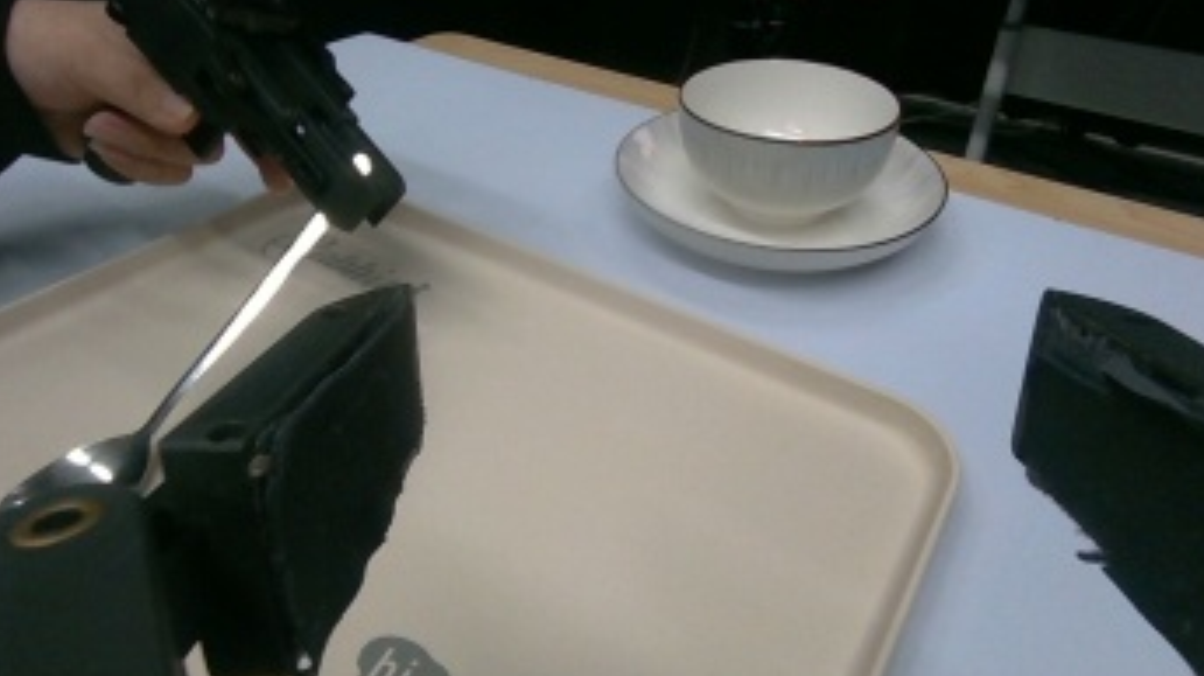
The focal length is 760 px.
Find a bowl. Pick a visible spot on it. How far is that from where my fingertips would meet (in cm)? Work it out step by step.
Where the fingertips would meet: pixel (702, 352), depth ≈ 11.2 cm
Bowl: pixel (789, 120), depth ≈ 43.9 cm
Forward = object depth - fingertip depth = 43.9 - 11.2 = 32.7 cm
Right of the fingertips ≈ 7.7 cm
Down from the fingertips ≈ -11.0 cm
Distance = sqrt(forward^2 + right^2 + down^2) = sqrt(32.7^2 + 7.7^2 + (-11.0)^2) = 35.3 cm
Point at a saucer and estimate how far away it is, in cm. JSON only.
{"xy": [733, 243], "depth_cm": 36.7}
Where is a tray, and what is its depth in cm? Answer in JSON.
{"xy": [673, 509], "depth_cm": 26.8}
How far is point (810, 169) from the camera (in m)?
0.362
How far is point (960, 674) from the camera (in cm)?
22.3
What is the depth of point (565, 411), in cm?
30.6
